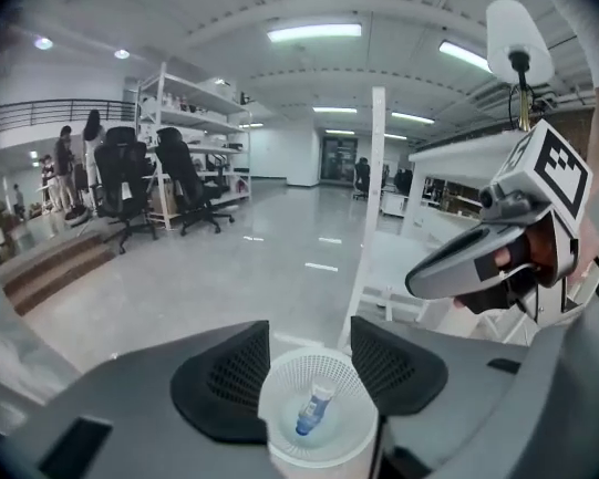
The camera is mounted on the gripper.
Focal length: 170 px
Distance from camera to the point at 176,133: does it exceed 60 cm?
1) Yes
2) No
1
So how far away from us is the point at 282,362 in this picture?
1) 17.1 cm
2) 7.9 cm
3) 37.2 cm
3
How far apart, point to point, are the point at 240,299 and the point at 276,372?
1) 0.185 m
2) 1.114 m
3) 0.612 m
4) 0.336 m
3
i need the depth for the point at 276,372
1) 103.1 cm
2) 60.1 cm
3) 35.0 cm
3
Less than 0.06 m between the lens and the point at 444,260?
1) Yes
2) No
2
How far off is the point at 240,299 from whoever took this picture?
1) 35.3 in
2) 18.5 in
1
